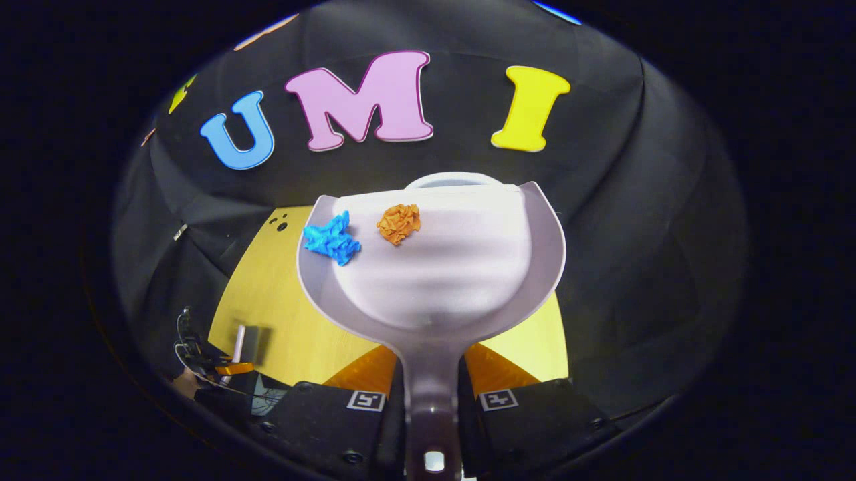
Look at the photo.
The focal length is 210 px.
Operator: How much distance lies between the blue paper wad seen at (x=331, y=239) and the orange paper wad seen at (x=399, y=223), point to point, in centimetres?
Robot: 6.1 cm.
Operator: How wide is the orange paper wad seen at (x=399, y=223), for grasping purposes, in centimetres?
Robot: 4.2 cm.
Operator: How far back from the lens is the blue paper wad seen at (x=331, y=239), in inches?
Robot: 6.6 in.
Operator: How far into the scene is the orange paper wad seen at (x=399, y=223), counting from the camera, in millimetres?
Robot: 182 mm.
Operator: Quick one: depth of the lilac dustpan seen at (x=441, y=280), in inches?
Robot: 6.4 in.
